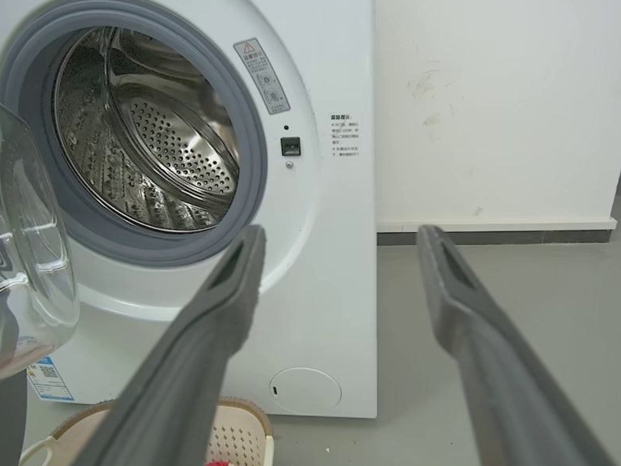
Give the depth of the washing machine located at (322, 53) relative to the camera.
Somewhere near 38.1 cm.
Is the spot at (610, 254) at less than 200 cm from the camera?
Yes.
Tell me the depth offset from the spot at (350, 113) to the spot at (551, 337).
It's 37.0 cm farther away.
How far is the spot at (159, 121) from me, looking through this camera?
I'd say 84.5 cm.
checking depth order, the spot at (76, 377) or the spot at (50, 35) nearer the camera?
The closer one is the spot at (50, 35).
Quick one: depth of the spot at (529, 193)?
The spot at (529, 193) sits about 100.0 cm away.
